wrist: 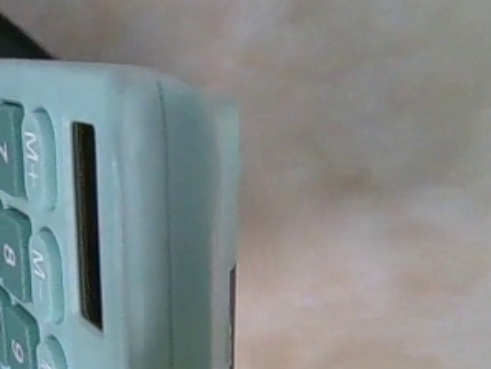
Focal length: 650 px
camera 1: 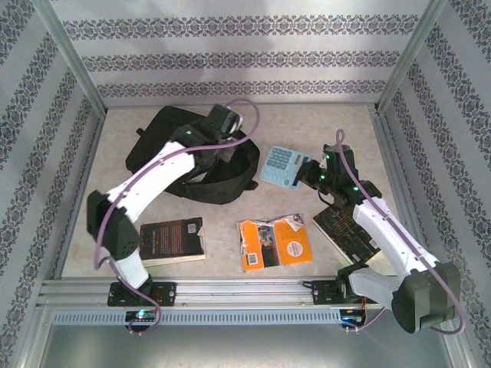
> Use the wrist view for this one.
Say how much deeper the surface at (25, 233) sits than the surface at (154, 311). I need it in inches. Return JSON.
{"estimate_in": 2.2}
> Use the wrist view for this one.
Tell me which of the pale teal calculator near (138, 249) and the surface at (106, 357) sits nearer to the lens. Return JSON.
{"estimate": "pale teal calculator near (138, 249)"}
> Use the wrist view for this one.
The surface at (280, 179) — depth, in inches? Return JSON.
{"estimate_in": 11.6}
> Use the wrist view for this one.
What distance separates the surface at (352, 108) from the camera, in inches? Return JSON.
{"estimate_in": 11.1}
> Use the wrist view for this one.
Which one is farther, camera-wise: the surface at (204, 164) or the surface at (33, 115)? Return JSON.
{"estimate": "surface at (33, 115)"}
